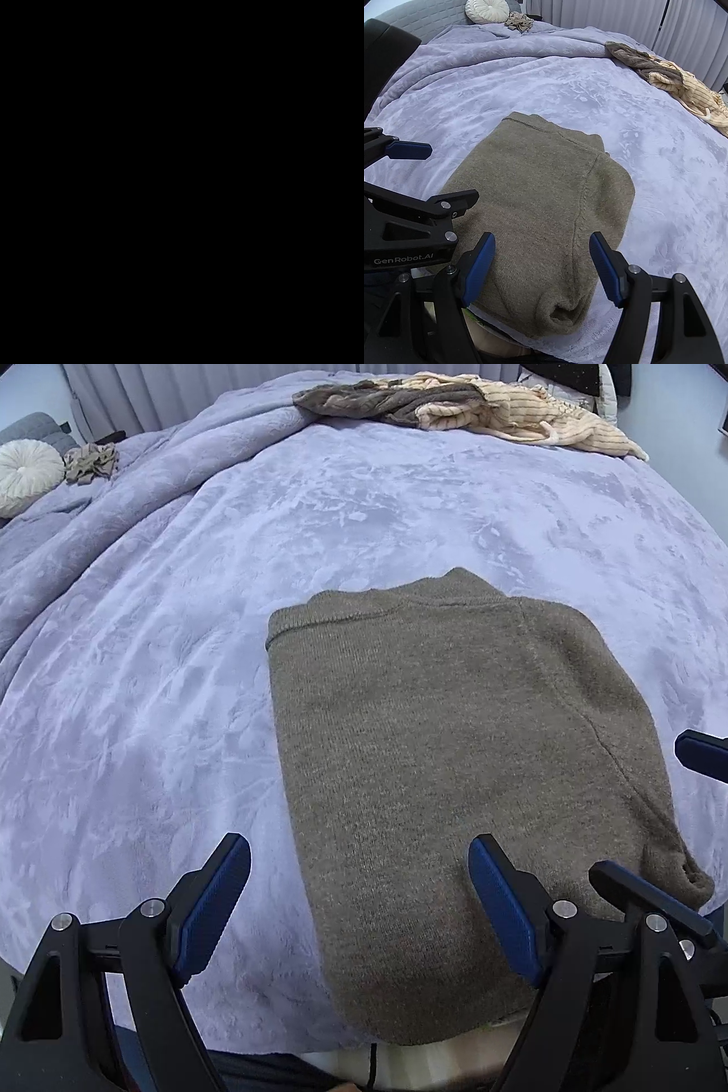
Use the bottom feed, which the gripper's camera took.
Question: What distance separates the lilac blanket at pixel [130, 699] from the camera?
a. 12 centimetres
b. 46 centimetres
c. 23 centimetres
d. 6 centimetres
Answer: c.

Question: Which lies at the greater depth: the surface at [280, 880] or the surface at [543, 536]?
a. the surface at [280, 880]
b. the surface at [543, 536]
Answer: b.

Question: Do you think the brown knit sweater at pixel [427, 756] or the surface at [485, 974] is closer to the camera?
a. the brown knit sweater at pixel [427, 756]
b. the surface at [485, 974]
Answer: b.

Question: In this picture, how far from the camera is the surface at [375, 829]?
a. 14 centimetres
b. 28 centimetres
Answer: a.

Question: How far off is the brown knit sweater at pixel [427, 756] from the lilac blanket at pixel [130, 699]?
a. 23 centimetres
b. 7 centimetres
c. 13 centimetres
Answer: a.

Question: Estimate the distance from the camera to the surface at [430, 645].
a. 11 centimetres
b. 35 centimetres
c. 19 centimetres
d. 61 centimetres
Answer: c.

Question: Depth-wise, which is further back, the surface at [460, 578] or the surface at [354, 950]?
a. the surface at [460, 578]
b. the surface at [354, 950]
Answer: a.

